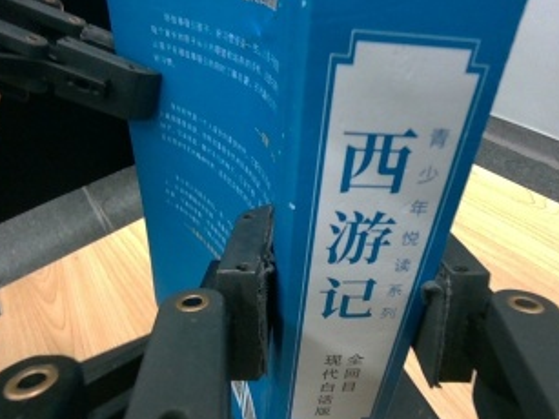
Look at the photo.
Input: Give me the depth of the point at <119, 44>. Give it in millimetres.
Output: 185 millimetres
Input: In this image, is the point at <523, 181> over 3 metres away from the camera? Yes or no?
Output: no
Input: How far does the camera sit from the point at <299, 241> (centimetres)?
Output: 7 centimetres
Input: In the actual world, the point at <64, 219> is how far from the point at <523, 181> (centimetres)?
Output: 166 centimetres
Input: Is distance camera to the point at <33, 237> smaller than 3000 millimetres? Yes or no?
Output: yes
